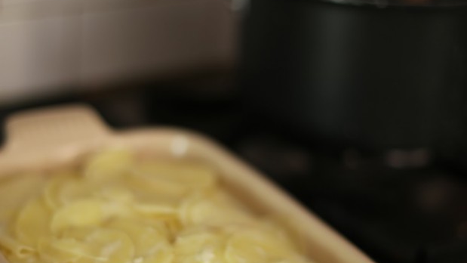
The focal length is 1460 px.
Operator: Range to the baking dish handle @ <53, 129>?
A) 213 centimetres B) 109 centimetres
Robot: B
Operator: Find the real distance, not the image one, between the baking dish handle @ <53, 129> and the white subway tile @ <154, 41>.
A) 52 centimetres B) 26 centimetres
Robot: B
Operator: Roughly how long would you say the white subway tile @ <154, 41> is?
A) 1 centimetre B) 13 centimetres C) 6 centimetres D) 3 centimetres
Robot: B
